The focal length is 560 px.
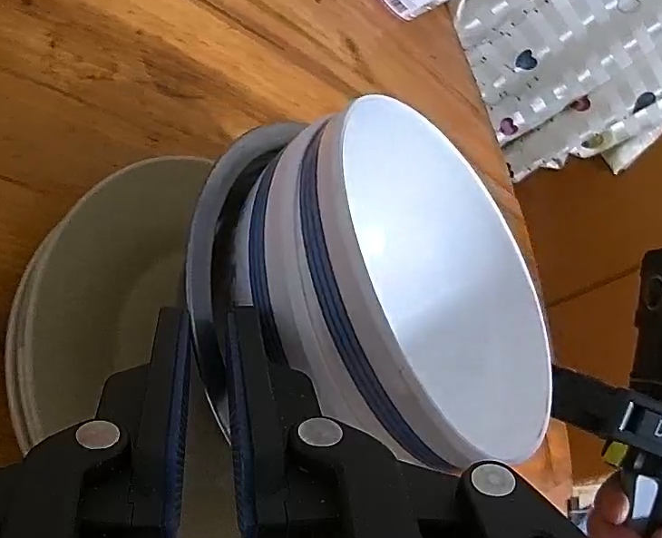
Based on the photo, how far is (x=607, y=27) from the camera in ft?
3.141

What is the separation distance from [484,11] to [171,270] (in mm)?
870

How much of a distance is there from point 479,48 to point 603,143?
363mm

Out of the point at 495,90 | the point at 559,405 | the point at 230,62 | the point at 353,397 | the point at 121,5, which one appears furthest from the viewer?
the point at 495,90

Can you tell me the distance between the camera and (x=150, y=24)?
0.817ft

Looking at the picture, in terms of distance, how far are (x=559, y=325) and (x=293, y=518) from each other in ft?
4.076

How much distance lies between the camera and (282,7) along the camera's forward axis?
0.363 metres

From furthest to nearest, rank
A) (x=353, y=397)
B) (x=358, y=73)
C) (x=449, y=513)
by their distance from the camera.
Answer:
(x=358, y=73), (x=353, y=397), (x=449, y=513)

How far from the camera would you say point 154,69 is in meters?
0.242

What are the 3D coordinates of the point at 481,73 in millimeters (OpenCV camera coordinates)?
(338, -398, 1114)

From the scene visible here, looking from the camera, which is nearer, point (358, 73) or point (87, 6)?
point (87, 6)

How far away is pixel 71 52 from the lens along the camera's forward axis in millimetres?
204

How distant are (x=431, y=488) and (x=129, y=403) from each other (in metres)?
0.051

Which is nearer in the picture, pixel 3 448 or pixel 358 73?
pixel 3 448

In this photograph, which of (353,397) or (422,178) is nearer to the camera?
(353,397)

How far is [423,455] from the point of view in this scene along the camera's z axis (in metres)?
0.129

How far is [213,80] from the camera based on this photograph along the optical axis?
274 mm

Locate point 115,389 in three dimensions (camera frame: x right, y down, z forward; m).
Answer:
(-0.037, 0.022, 0.092)

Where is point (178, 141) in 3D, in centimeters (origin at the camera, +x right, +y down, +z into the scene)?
(-6.9, -5.8, 24.0)

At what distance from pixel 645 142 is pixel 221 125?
115.9cm

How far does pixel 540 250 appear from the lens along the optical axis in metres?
1.246

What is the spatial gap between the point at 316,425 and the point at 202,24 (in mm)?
264

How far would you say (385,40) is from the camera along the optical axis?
1.635 ft
